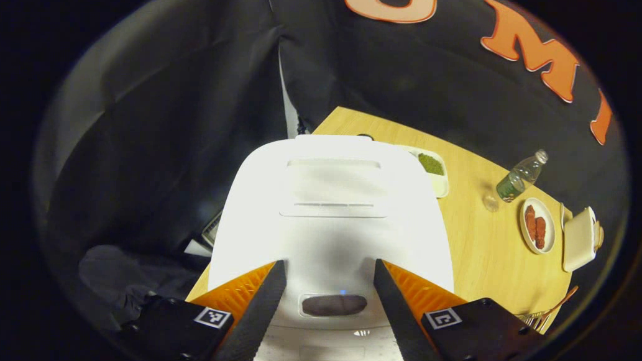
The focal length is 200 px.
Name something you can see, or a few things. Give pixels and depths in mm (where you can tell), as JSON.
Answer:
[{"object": "divided tray", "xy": [432, 168], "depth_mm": 448}, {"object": "dark oval button", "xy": [333, 304]}, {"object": "toaster", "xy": [579, 238]}, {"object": "water bottle", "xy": [518, 176]}]

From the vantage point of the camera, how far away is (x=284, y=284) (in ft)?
0.487

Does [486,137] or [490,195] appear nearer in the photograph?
[490,195]

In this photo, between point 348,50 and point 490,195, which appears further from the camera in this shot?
point 348,50

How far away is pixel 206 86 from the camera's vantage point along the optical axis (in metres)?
0.483

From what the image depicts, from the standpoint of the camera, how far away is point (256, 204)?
20.8 centimetres

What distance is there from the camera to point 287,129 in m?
1.005

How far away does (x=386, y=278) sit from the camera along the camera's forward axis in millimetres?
123

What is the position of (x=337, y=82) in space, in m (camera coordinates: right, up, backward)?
(0.061, 0.430, -0.681)

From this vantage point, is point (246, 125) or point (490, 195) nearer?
point (490, 195)

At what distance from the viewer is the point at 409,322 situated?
0.219ft

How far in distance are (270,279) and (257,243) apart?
62 millimetres

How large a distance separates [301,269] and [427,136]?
581mm

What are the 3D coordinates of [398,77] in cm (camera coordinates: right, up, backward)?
(24.3, 38.2, -52.5)

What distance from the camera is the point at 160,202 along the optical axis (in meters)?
0.516

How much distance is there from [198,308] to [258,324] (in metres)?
0.035

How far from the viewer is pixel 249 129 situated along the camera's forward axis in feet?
2.519

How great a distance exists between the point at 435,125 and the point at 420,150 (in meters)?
0.201
